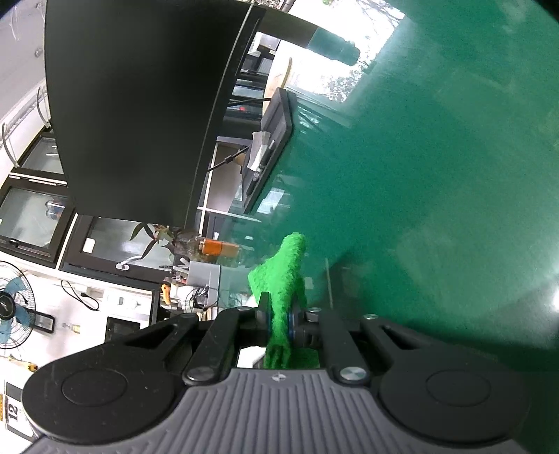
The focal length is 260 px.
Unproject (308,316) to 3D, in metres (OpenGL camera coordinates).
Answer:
(0.013, -0.033, -0.104)

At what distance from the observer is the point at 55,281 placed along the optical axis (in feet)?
3.547

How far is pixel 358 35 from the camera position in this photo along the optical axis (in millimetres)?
225

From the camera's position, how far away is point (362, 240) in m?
0.186

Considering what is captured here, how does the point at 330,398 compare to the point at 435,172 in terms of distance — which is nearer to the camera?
the point at 330,398

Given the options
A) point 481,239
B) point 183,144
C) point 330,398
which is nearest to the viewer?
point 330,398

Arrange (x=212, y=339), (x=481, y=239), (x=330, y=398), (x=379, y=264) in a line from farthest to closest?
(x=379, y=264)
(x=481, y=239)
(x=212, y=339)
(x=330, y=398)

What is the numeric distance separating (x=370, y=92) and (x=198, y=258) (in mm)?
762

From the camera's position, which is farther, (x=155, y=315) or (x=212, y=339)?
(x=155, y=315)

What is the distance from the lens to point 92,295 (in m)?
1.177

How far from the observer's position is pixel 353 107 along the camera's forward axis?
0.224 metres

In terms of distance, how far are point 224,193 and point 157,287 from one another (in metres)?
0.896

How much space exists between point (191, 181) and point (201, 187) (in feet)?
0.091

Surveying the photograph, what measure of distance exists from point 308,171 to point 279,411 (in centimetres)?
27.8

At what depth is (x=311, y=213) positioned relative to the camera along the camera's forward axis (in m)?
0.272

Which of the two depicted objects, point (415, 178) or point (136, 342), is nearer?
point (136, 342)

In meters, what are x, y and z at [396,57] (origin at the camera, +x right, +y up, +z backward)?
(0.101, 0.152, -0.165)

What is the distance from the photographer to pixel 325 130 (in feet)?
0.898

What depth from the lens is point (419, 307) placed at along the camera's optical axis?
0.126 m

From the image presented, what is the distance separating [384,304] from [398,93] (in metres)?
0.157

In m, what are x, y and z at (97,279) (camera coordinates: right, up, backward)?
(-0.939, -0.218, -1.112)

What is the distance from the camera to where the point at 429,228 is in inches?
5.10

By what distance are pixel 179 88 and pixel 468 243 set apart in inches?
15.64
